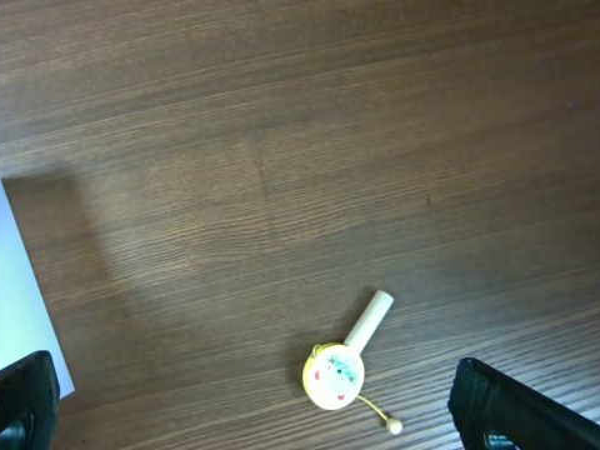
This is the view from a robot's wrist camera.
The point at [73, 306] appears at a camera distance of 31.4 cm.
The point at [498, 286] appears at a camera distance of 35.9 cm.
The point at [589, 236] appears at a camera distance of 37.6 cm.
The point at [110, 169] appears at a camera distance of 33.4 cm.
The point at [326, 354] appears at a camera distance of 31.3 cm.
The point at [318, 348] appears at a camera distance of 31.8 cm.
